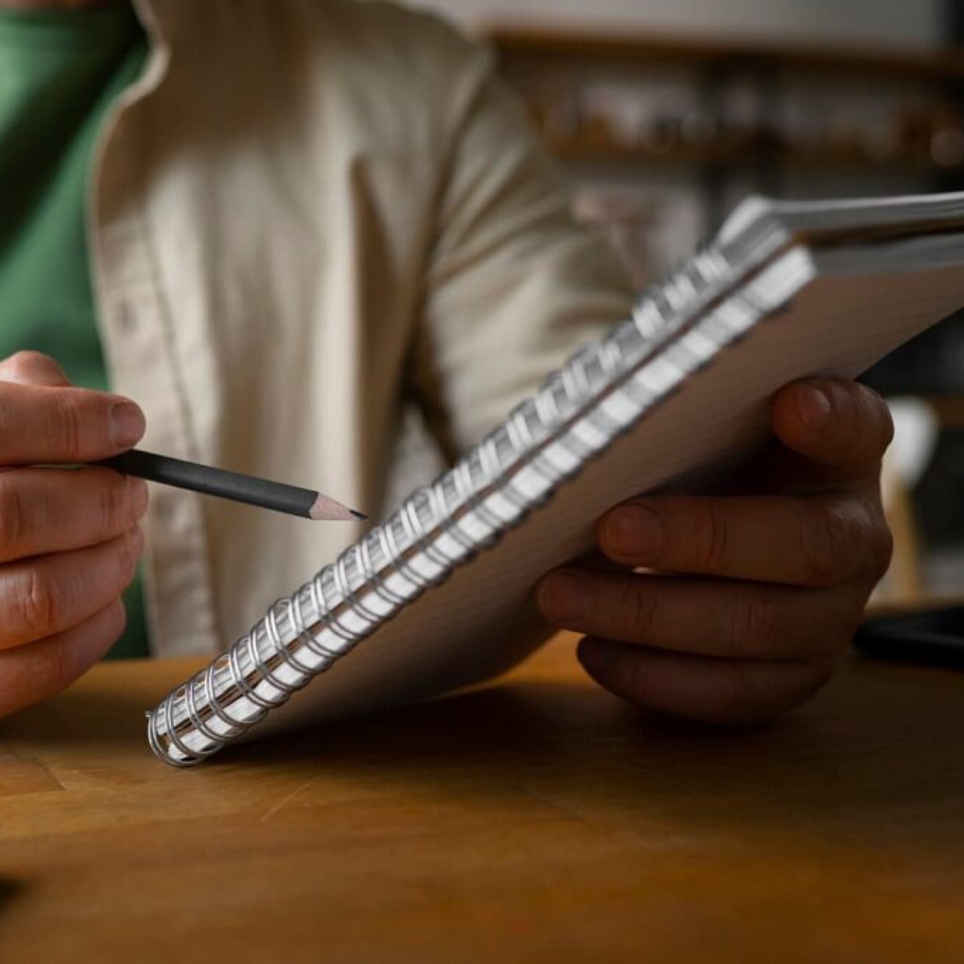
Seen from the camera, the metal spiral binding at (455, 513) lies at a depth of 47.8 cm.
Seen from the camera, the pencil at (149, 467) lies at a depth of 57.6 cm.
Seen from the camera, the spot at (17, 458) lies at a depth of 56.5 cm.
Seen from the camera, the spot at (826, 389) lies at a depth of 55.1 cm.
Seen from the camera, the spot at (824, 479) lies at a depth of 60.7 cm.
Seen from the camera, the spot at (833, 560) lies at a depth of 59.4 cm.
